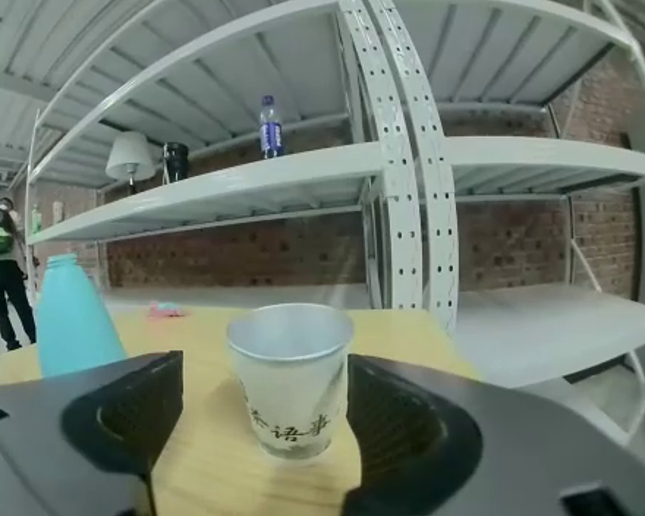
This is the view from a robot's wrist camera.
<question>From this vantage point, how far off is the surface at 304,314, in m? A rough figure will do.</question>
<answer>approximately 0.16 m</answer>
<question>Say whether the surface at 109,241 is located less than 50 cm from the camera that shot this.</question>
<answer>no</answer>
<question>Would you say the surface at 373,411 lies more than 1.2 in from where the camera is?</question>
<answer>yes</answer>
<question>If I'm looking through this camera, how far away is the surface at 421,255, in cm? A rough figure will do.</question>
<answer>approximately 37 cm</answer>
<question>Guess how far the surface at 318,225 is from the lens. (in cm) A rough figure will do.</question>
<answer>approximately 104 cm</answer>
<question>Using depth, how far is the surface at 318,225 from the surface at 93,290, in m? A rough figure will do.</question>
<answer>approximately 0.95 m</answer>
